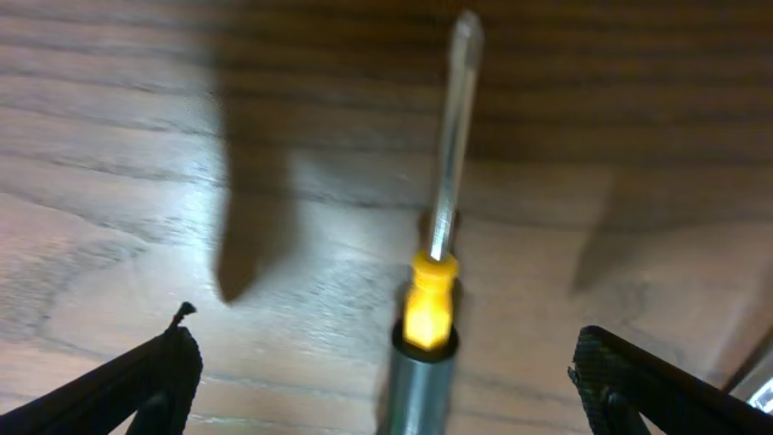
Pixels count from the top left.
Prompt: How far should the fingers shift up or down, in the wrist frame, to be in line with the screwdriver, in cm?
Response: Up 0.5 cm.

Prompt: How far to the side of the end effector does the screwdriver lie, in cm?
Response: Right 1.1 cm.

